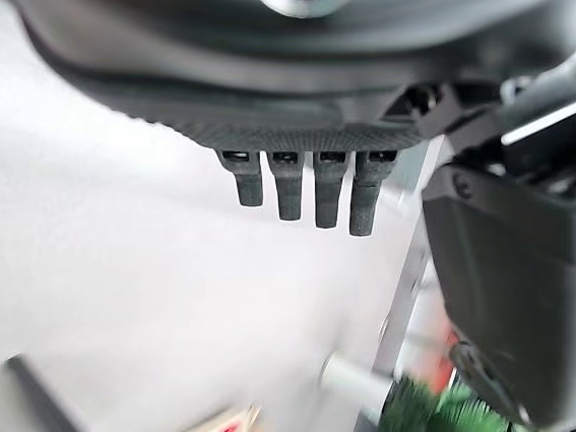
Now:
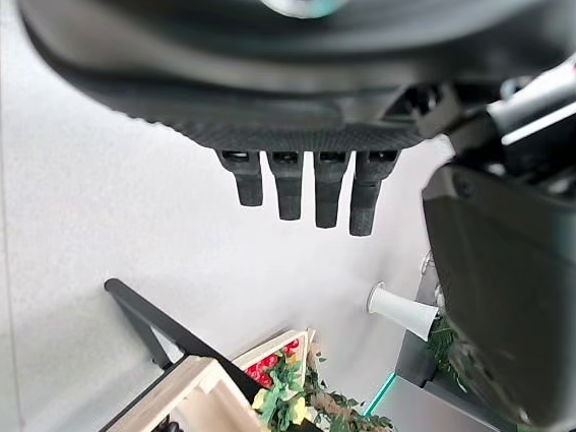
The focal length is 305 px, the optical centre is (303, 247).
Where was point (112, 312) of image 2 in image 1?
[11, 394]
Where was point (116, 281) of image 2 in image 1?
[22, 358]
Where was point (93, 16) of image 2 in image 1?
on the gripper
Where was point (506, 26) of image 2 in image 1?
on the gripper
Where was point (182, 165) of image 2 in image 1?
[126, 233]
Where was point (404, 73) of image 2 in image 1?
on the gripper
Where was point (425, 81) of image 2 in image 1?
on the gripper
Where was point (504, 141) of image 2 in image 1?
on the gripper
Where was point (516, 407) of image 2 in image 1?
on the gripper
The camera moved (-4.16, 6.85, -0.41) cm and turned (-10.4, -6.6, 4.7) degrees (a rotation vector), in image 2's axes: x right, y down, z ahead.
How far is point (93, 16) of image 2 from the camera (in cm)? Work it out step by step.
Same point in image 1: it moves with the camera, so can't triangulate
Estimated depth ≈ 4.5 cm
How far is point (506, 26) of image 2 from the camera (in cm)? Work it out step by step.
Same point in image 1: it moves with the camera, so can't triangulate
Estimated depth ≈ 4.2 cm
